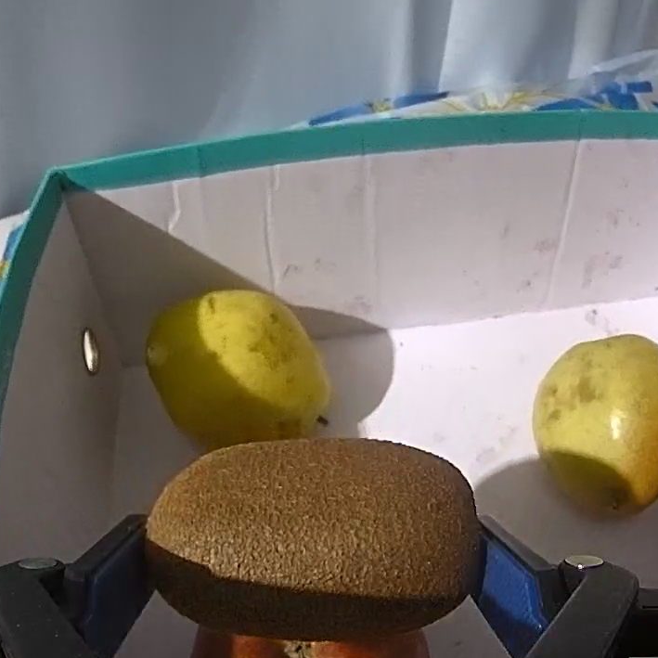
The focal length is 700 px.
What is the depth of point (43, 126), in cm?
38.0
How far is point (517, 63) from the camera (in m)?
0.476
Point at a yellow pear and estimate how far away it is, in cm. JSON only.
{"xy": [612, 411], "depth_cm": 22.1}
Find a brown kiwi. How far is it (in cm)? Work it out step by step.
Position in the image: (287, 536)
Edges: (147, 539), (479, 539)
Apparent span = 479 - 147 = 332 px
Physical span ~ 6.2 cm
Depth = focal length * physical span / apparent span = 700 * 6.2 / 332 = 13.1 cm
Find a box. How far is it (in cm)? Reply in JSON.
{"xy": [442, 256], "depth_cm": 29.2}
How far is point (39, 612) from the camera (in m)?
0.083
